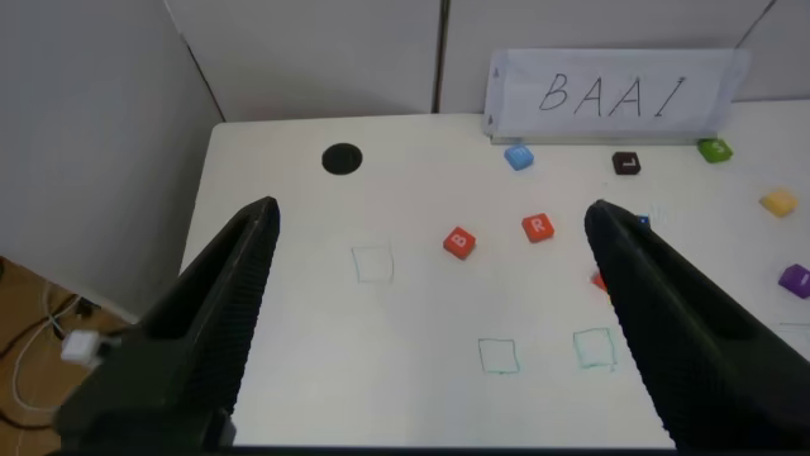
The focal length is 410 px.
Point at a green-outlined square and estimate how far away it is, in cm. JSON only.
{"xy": [496, 348], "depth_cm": 46.1}
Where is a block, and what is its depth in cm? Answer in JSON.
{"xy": [460, 242], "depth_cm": 50.9}
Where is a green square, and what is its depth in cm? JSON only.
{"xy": [715, 151], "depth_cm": 57.9}
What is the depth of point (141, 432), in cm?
6.4
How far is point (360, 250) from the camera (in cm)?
52.3
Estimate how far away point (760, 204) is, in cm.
55.5
